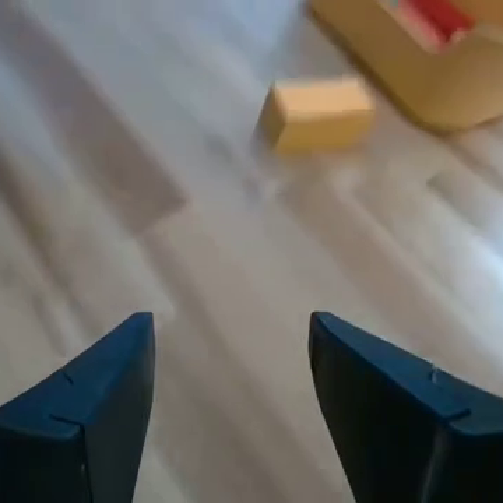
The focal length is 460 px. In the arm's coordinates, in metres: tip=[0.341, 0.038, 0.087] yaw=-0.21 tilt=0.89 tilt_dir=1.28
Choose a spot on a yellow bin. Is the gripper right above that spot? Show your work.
Yellow bin: at (457, 83)
Spot straight below the gripper: (195, 414)
Offset right in the picture ≈ 0.154 m
Offset up in the picture ≈ 0.188 m
Picture right, in the arm's axes = (cos(yaw), sin(yaw)) = (cos(-0.21), sin(-0.21)) = (0.978, -0.208)
Picture up, in the arm's axes = (-sin(yaw), cos(yaw)) = (0.208, 0.978)
Move = offset right × picture right + offset up × picture up = 0.154 × (0.978, -0.208) + 0.188 × (0.208, 0.978) = (0.190, 0.152) m
Goal = tip + move = (0.341, 0.038) + (0.190, 0.152) = (0.531, 0.190) m
Distance to move = √(0.190² + 0.152²) = 0.243 m
Lined up (within 0.02 m)? 0.243 ≥ 0.02, so no
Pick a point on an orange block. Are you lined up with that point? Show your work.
Orange block: at (317, 113)
Spot straight below the gripper: (195, 414)
Offset right in the picture ≈ 0.067 m
Offset up in the picture ≈ 0.164 m
Picture right, in the arm's axes = (cos(yaw), sin(yaw)) = (cos(-0.21), sin(-0.21)) = (0.978, -0.208)
Picture up, in the arm's axes = (-sin(yaw), cos(yaw)) = (0.208, 0.978)
Move = offset right × picture right + offset up × picture up = 0.067 × (0.978, -0.208) + 0.164 × (0.208, 0.978) = (0.100, 0.146) m
Goal = tip + move = (0.341, 0.038) + (0.100, 0.146) = (0.441, 0.184) m
Distance to move = √(0.100² + 0.146²) = 0.177 m
Lined up (within 0.02 m)? 0.177 ≥ 0.02, so no
